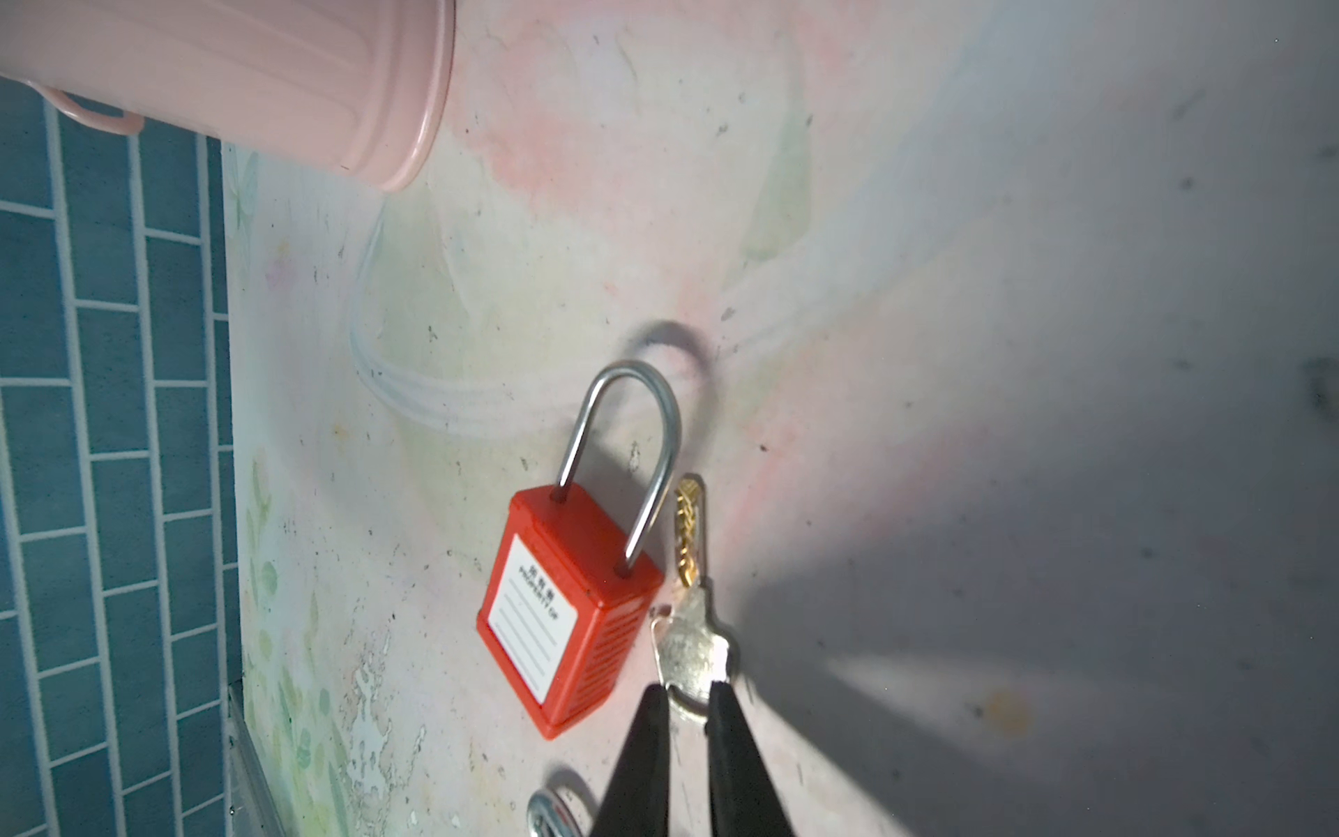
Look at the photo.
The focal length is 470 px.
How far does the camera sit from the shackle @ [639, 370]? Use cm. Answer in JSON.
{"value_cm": 10.6}

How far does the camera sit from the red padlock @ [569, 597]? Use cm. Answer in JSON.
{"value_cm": 10.6}

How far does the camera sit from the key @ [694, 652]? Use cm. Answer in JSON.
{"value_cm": 11.1}

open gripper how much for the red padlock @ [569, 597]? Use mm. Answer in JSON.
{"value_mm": 40}

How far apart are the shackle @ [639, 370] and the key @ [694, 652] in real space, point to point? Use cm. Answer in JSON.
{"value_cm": 6.3}

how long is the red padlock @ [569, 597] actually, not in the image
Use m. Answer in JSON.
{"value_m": 0.088}

